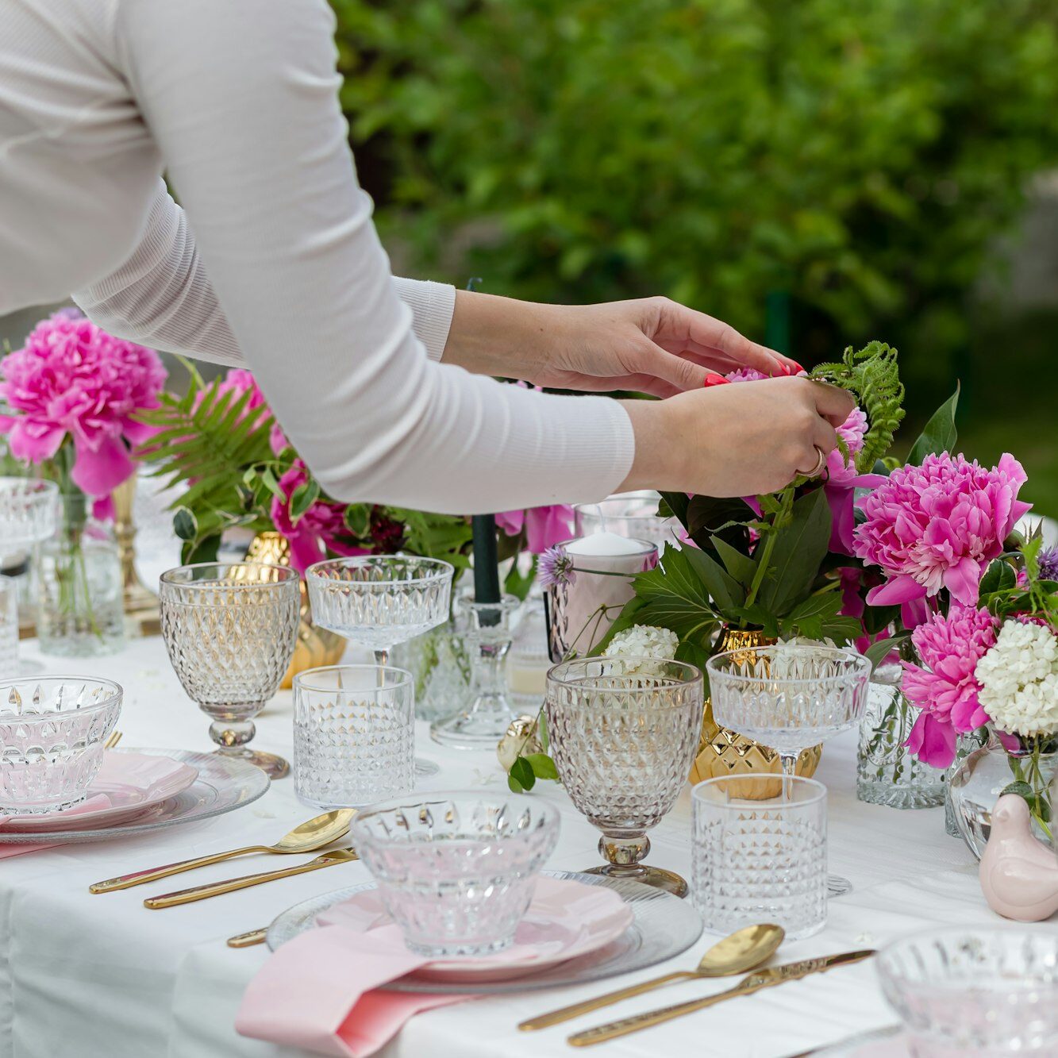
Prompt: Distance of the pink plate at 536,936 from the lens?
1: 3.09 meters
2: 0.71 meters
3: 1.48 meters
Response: 3

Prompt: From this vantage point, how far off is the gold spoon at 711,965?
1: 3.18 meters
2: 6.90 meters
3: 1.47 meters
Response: 3

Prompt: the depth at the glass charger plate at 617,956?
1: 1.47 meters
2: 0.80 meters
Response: 1

